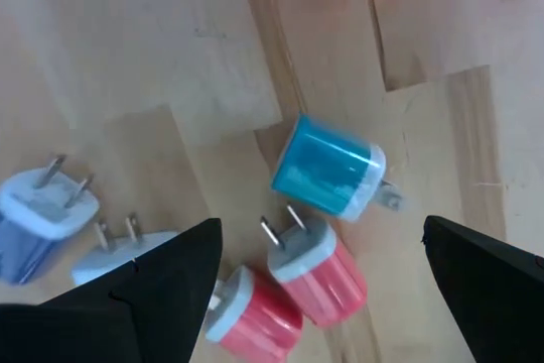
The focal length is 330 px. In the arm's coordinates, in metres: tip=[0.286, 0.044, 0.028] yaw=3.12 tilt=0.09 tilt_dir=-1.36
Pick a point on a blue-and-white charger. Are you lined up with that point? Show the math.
Blue-and-white charger: pixel (29, 222)
Where the gripper would land: (329, 218)
Offset right in the image ≈ -0.112 m
Offset up in the image ≈ 0.000 m
Image right, in the arm's axes = (cos(yaw), sin(yaw)) = (cos(3.12), sin(3.12)) = (-1.000, 0.022)
Image up, in the arm's axes = (-sin(yaw), cos(yaw)) = (-0.022, -1.000)
Move = offset right × image right + offset up × image up = -0.112 × (-1.000, 0.022) + 0.000 × (-0.022, -1.000) = (0.112, -0.002) m
New position = tip + move = (0.286, 0.044) + (0.112, -0.002) = (0.398, 0.042) m
Length of the move = √(0.112² + (-0.002)²) = 0.112 m
Lined up (within 0.02 m)? 0.112 ≥ 0.02, so no
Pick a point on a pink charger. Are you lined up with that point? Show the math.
Pink charger: pixel (316, 266)
Where the gripper would land: (329, 218)
Offset right in the image ≈ -0.004 m
Offset up in the image ≈ -0.019 m
Image right, in the arm's axes = (cos(yaw), sin(yaw)) = (cos(3.12), sin(3.12)) = (-1.000, 0.022)
Image up, in the arm's axes = (-sin(yaw), cos(yaw)) = (-0.022, -1.000)
Move = offset right × image right + offset up × image up = -0.004 × (-1.000, 0.022) + (-0.019) × (-0.022, -1.000) = (0.004, 0.019) m
New position = tip + move = (0.286, 0.044) + (0.004, 0.019) = (0.290, 0.063) m
Length of the move = √(0.004² + 0.019²) = 0.019 m
Lined up (within 0.02 m)? 0.019 < 0.02, so yes
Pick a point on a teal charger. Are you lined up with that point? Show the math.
Teal charger: pixel (326, 182)
Where the gripper would land: (329, 218)
Offset right in the image ≈ -0.001 m
Offset up in the image ≈ 0.015 m
Image right, in the arm's axes = (cos(yaw), sin(yaw)) = (cos(3.12), sin(3.12)) = (-1.000, 0.022)
Image up, in the arm's axes = (-sin(yaw), cos(yaw)) = (-0.022, -1.000)
Move = offset right × image right + offset up × image up = -0.001 × (-1.000, 0.022) + 0.015 × (-0.022, -1.000) = (0.001, -0.015) m
New position = tip + move = (0.286, 0.044) + (0.001, -0.015) = (0.287, 0.029) m
Length of the move = √(0.001² + (-0.015)²) = 0.015 m
Lined up (within 0.02 m)? 0.015 < 0.02, so yes
